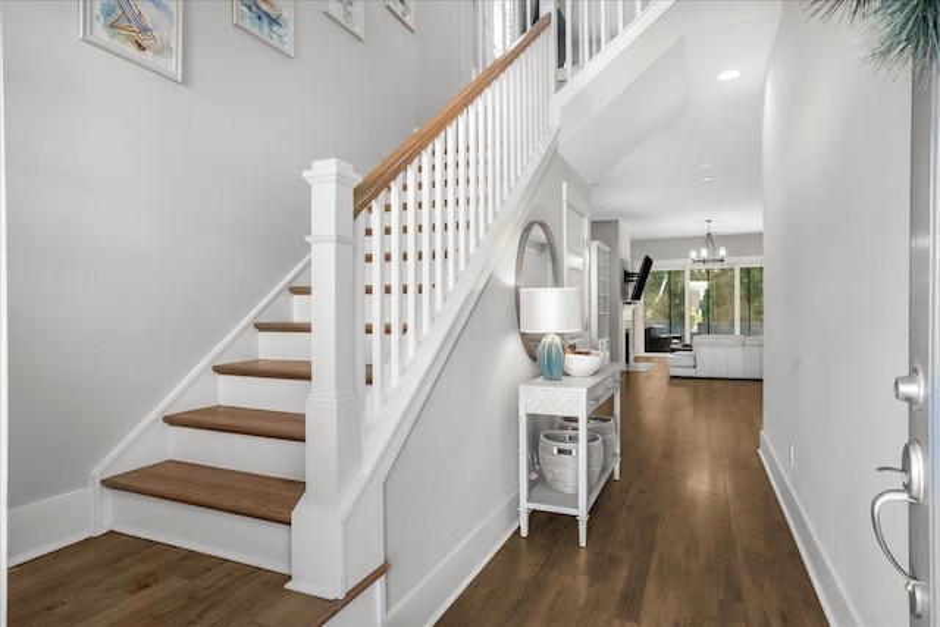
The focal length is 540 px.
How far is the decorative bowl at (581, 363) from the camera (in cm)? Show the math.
Opposite edges: (563, 363), (603, 363)
Real size ≈ 23.0 cm
Size in the image = 603 - 563 = 40 px
Distance from the camera = focal length * real size / size in the image = 540 * 23.0 / 40 = 310.5 cm
